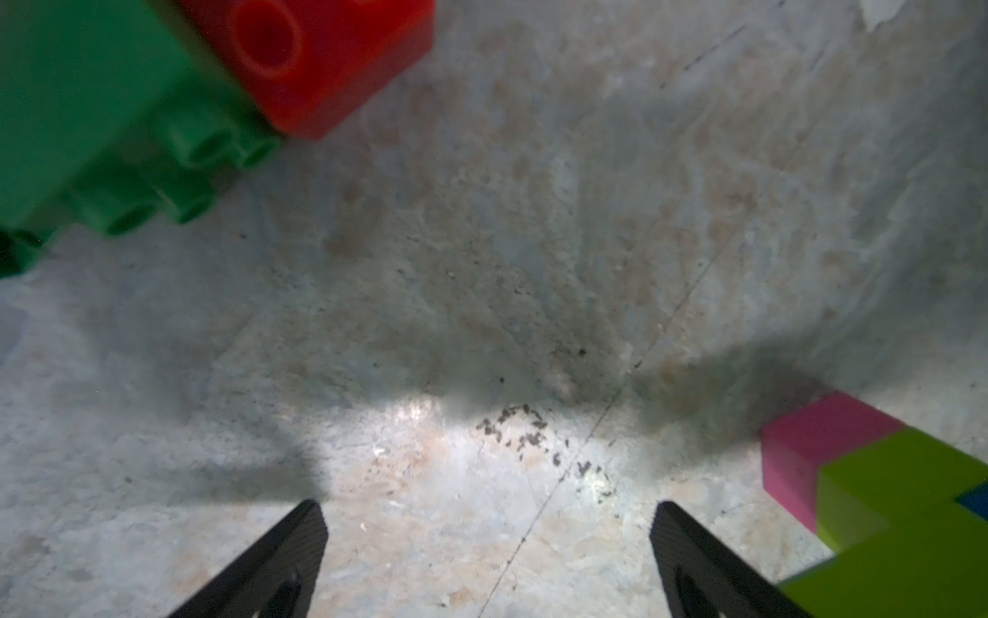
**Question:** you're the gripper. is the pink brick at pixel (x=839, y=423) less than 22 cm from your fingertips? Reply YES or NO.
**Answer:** YES

